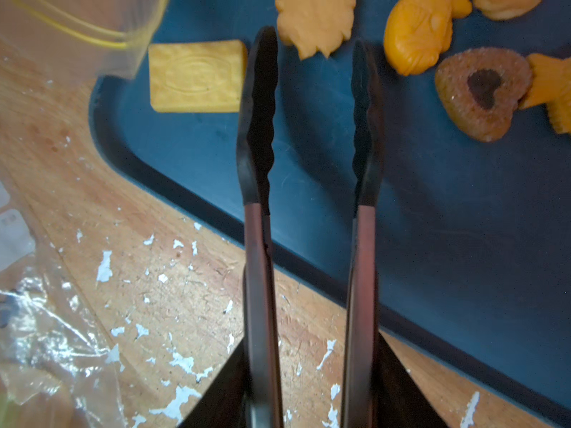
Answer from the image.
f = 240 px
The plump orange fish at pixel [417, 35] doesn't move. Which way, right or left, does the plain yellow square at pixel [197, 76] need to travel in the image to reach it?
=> right
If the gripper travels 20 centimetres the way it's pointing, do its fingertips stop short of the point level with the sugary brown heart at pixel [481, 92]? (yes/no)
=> no
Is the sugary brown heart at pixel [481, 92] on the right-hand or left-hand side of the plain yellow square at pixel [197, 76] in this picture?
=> right
